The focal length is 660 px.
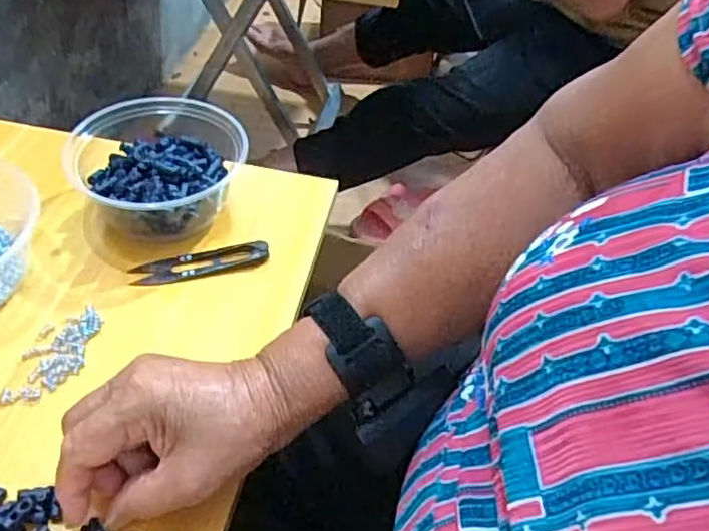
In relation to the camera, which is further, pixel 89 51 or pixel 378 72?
pixel 378 72

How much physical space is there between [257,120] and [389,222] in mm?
434

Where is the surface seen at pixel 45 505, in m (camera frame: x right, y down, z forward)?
(-0.167, 0.129, 0.344)

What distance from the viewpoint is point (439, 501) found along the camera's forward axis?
0.973 feet

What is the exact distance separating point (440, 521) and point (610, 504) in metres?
0.10

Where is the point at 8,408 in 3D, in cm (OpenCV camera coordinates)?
(-21.4, 8.8, 39.0)

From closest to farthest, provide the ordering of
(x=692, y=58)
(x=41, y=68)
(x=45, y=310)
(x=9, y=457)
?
(x=692, y=58), (x=9, y=457), (x=45, y=310), (x=41, y=68)

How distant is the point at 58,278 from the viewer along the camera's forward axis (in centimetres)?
46.2

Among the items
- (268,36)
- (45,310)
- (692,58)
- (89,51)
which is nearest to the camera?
(692,58)

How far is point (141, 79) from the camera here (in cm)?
135.2

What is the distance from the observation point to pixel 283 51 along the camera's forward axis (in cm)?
147.6

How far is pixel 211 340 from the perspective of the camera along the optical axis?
0.46 m

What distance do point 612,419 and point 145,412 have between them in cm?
21.4

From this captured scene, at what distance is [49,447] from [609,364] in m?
0.31

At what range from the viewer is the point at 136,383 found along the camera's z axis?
32.2cm

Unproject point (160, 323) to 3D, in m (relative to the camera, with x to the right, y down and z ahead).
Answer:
(-0.137, 0.040, 0.452)

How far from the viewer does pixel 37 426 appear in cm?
38.3

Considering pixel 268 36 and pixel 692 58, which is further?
pixel 268 36

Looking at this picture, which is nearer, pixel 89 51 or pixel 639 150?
pixel 639 150

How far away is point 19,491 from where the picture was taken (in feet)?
1.15

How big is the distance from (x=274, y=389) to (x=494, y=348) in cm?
13.4

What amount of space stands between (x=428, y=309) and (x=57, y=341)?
24.7cm

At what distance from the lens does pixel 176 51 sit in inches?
66.03
